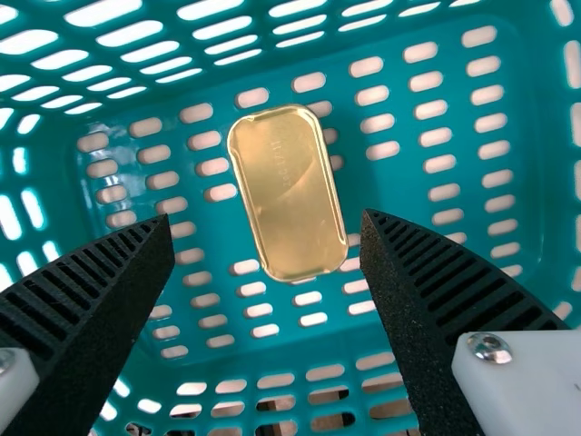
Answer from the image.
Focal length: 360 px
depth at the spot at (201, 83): 21.6 centimetres.
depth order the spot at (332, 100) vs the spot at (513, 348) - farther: The spot at (332, 100).
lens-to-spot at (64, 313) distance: 8.5 centimetres.
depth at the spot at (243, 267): 25.4 centimetres.
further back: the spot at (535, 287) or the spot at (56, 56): The spot at (535, 287).
